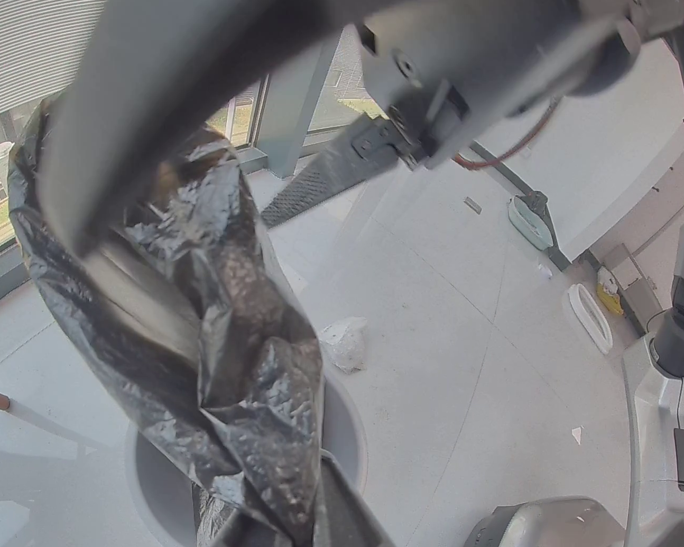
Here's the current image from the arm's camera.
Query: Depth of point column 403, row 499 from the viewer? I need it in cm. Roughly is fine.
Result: ~43 centimetres
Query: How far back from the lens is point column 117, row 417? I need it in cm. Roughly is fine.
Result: ~32 centimetres
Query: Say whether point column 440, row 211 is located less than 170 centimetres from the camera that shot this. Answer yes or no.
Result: yes
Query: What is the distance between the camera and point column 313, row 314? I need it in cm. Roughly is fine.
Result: ~62 centimetres
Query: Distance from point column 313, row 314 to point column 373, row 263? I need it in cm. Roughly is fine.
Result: ~28 centimetres
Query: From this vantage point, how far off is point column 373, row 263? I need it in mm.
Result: ~821 millimetres
